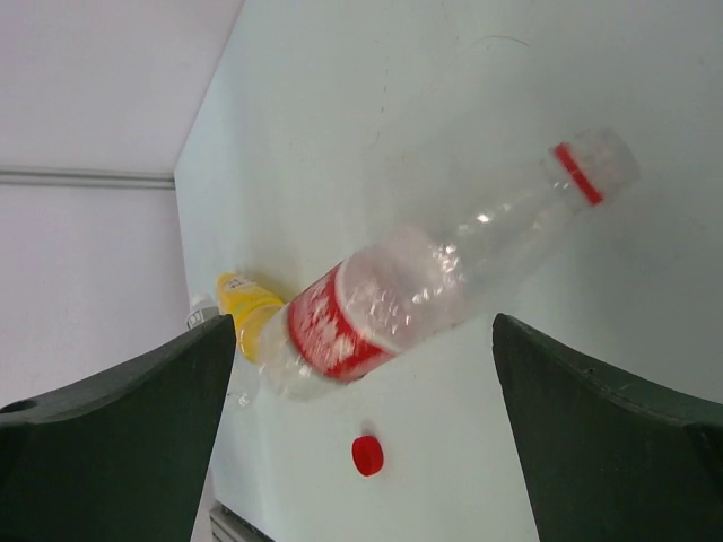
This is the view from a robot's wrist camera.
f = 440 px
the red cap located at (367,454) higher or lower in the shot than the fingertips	lower
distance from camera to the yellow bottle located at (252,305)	45.9 centimeters
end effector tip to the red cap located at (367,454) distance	26.1 centimeters
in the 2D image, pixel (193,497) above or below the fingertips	below
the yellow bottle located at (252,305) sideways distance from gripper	11.7 centimeters to the left
